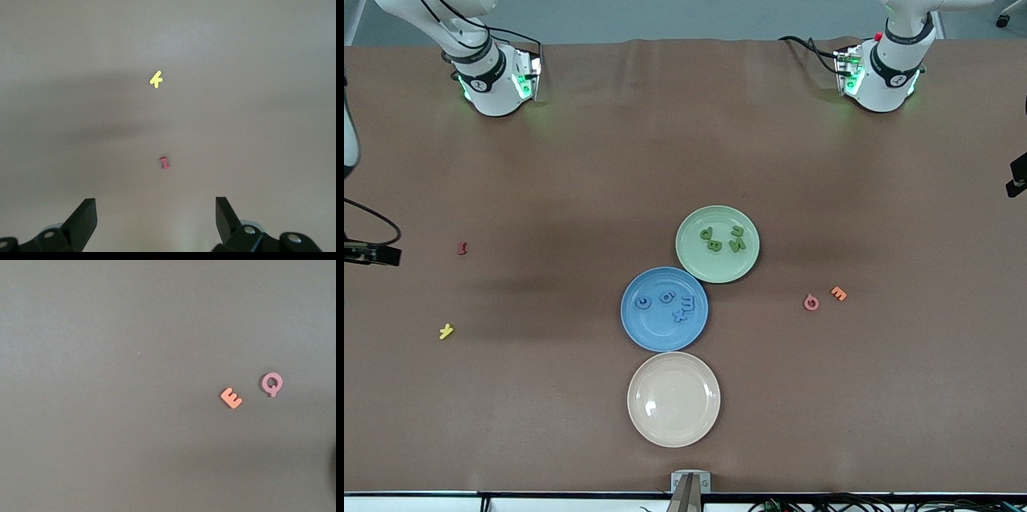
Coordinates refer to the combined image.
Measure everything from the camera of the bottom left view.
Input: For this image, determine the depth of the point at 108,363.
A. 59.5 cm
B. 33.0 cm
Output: A. 59.5 cm
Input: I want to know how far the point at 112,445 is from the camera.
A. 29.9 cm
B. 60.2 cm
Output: B. 60.2 cm
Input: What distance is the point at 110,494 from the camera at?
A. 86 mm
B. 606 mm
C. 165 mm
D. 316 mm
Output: B. 606 mm
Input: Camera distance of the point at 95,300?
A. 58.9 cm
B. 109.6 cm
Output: A. 58.9 cm
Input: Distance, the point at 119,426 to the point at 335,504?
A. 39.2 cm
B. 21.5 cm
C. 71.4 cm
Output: A. 39.2 cm
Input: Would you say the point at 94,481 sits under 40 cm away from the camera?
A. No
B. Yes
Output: A. No
